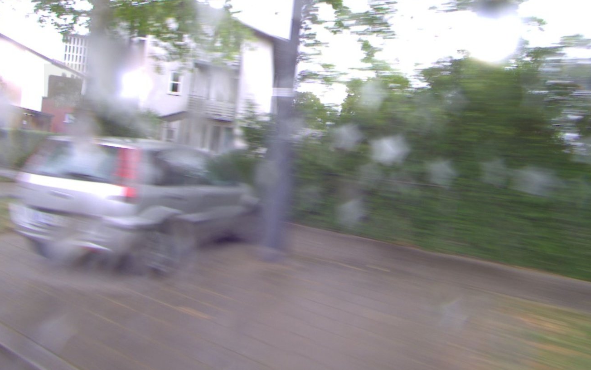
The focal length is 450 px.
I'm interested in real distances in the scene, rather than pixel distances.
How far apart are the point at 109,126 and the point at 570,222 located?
592 inches

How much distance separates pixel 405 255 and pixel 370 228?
1.58m

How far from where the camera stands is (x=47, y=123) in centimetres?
3156

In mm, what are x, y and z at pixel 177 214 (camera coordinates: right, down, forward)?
(-1433, 339, 5566)

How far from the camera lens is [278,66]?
6336 millimetres

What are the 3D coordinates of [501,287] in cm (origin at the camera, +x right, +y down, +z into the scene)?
(293, 140, 621)

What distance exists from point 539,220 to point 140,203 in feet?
21.5

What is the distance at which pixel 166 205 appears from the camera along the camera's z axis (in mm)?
5247

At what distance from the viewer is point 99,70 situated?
9249 mm

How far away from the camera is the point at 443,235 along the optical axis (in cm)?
857

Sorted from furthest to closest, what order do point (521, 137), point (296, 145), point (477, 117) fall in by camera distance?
point (477, 117) → point (521, 137) → point (296, 145)

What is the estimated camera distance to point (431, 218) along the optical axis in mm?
8540

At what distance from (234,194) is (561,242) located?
5587 millimetres

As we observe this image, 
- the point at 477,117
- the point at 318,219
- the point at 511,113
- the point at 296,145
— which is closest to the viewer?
the point at 296,145

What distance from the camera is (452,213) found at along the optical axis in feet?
28.0

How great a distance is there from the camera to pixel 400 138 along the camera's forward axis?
31.5ft

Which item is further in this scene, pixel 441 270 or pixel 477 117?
pixel 477 117

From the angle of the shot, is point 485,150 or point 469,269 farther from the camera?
point 485,150

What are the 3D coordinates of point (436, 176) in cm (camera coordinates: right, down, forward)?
(286, -17, 889)

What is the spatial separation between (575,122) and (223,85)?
22.5 meters

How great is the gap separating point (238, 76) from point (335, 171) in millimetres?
18288

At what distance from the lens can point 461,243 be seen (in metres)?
8.47

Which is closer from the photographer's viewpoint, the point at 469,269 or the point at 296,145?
the point at 296,145
